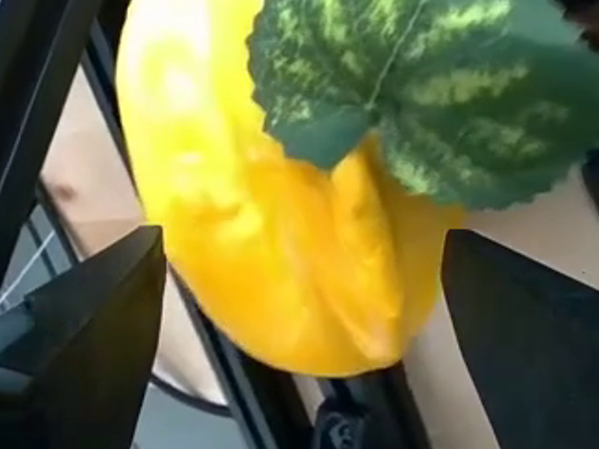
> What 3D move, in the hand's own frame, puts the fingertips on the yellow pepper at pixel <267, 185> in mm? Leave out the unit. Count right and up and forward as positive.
(-9, +13, +3)
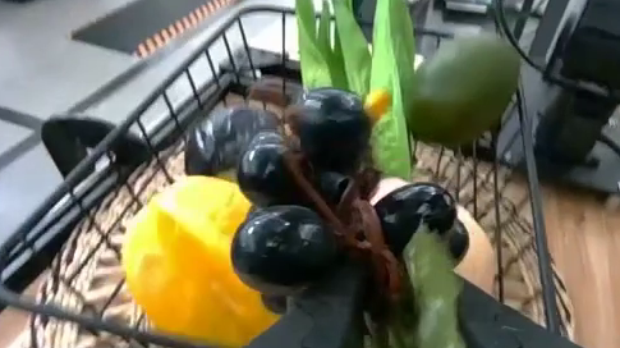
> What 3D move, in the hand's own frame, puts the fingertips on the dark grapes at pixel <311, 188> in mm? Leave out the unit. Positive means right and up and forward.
(-22, +20, +11)
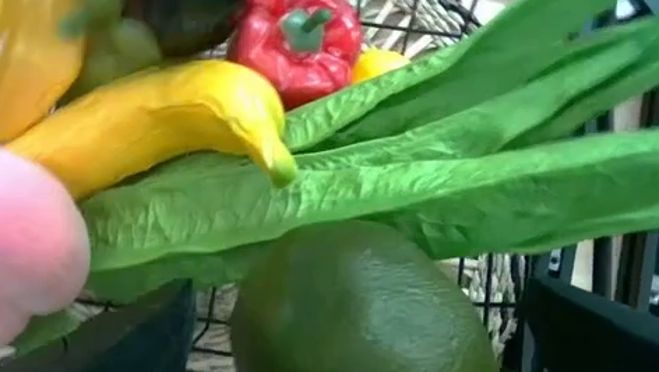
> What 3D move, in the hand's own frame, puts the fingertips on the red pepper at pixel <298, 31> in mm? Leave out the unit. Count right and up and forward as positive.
(-23, +62, +123)
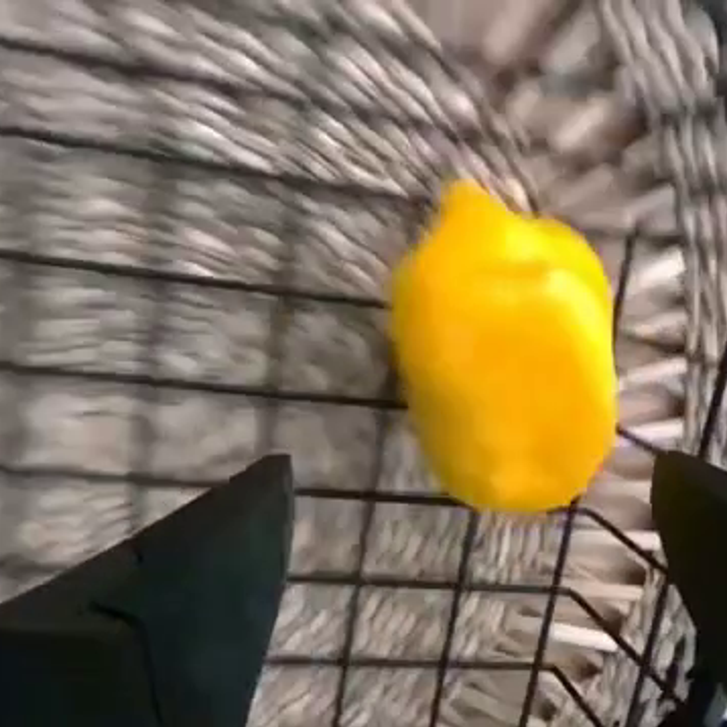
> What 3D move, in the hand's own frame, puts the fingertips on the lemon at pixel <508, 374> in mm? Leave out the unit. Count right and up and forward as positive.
(+7, +9, +23)
